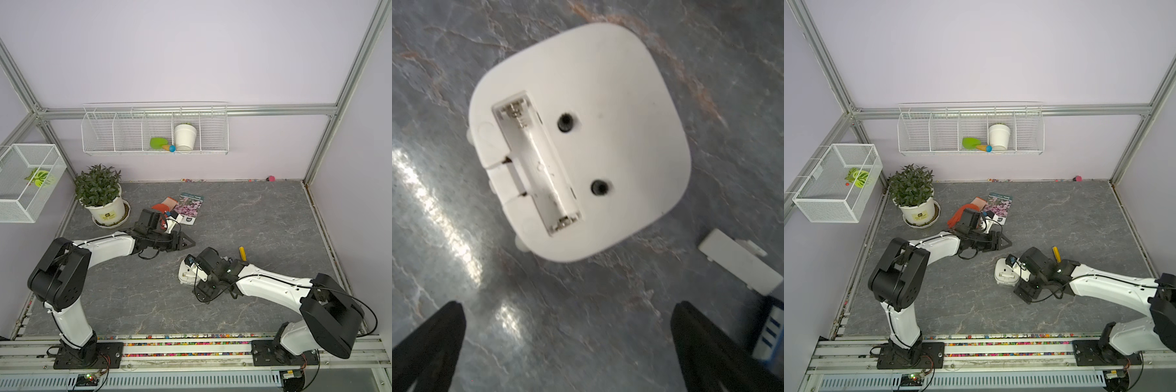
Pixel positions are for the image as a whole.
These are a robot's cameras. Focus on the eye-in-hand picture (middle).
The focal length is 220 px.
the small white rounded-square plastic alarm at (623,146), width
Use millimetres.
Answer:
88 millimetres
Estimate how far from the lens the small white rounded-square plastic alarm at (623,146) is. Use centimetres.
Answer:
9.7 centimetres
